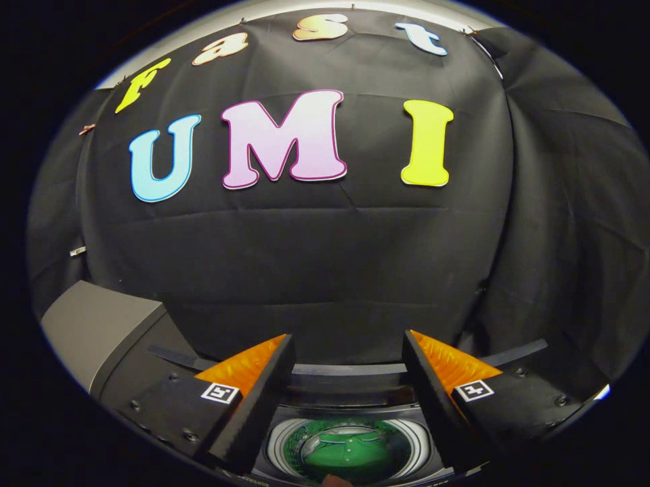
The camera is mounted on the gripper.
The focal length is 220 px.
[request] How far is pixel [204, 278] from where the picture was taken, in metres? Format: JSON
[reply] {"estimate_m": 0.646}
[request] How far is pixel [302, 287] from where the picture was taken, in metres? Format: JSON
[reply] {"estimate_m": 0.640}
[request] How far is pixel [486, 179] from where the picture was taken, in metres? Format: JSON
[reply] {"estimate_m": 0.526}
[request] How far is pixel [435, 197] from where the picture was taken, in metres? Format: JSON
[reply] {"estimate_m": 0.556}
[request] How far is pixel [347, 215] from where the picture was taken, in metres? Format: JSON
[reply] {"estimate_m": 0.581}
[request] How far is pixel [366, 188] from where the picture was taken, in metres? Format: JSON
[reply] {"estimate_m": 0.559}
